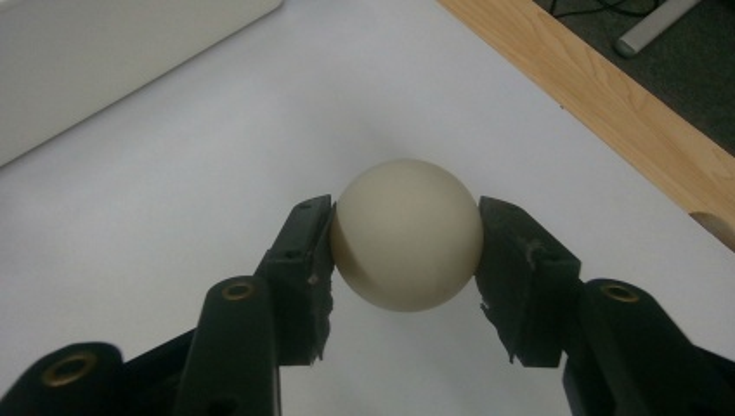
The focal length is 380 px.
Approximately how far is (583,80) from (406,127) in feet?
0.589

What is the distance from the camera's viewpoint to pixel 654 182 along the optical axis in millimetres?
303

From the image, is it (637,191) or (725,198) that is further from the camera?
(725,198)

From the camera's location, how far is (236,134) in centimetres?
26.9

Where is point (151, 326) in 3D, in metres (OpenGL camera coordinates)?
(-0.127, -0.070, -0.222)

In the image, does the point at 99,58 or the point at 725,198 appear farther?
the point at 725,198

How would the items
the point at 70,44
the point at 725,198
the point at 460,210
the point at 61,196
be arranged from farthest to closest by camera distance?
1. the point at 725,198
2. the point at 61,196
3. the point at 70,44
4. the point at 460,210

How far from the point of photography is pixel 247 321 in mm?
63

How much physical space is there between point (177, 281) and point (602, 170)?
307 mm

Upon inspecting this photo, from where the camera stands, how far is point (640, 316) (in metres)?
0.062

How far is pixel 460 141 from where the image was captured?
0.281 m

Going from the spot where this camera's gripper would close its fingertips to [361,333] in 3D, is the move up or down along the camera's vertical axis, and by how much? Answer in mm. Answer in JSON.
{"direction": "down", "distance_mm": 68}

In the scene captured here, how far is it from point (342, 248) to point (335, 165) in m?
0.178

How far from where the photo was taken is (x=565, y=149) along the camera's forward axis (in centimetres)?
28.4

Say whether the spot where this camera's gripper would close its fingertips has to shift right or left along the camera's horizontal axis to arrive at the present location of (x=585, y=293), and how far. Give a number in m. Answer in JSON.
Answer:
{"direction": "right", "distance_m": 0.032}

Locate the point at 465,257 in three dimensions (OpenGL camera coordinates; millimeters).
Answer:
(24, -12, -92)

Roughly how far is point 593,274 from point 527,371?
81mm

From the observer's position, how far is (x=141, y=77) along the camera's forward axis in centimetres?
26.1

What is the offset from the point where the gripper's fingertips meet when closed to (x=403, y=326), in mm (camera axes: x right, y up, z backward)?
(14, -65, -120)

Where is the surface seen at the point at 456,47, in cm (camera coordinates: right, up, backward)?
(7.5, 13.3, -31.1)

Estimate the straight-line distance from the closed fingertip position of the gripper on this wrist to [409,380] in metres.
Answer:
0.145

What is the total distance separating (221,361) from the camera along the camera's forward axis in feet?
0.178

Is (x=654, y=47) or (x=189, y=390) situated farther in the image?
(x=654, y=47)

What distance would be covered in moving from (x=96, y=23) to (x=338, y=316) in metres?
0.221

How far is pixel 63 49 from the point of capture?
21.1 centimetres

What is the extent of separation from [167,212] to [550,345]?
0.785 ft

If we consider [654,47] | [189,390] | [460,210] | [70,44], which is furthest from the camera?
[654,47]
